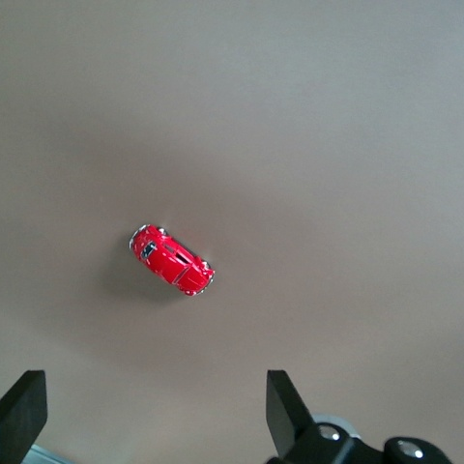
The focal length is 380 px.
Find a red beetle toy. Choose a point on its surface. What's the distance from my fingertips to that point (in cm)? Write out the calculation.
Where the fingertips would meet: at (157, 377), depth ~ 16.4 cm
Red beetle toy: at (165, 256), depth ~ 43.9 cm
Ahead = object depth - fingertip depth = 43.9 - 16.4 = 27.5 cm
Right of the fingertips ~ -0.7 cm
Down from the fingertips ~ -3.8 cm
Total distance = sqrt(ahead**2 + right**2 + down**2) = sqrt(27.5**2 + (-0.7)**2 + (-3.8)**2) = 27.8 cm
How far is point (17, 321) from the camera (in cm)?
52.4
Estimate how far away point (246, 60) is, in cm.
39.4
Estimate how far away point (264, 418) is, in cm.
55.4
